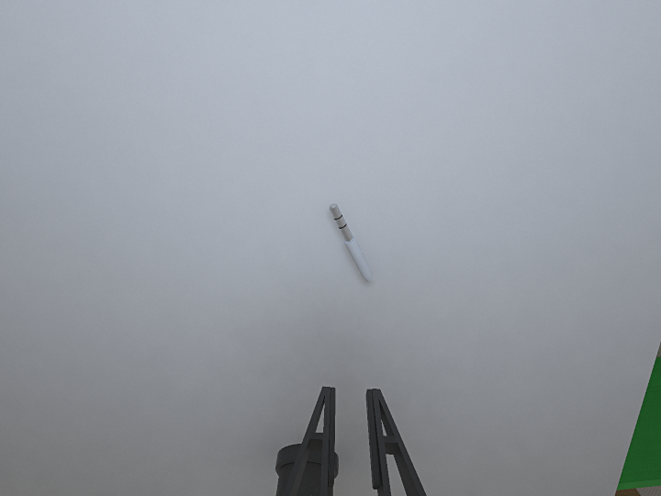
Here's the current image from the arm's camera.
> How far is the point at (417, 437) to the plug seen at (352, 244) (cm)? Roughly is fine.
32 centimetres
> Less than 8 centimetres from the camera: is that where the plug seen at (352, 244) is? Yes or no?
no
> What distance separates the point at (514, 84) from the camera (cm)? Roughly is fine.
16 centimetres
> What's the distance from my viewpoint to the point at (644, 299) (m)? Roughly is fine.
0.24 metres
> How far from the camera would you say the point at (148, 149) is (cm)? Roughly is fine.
18 centimetres
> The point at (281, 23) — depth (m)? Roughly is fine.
0.15 metres
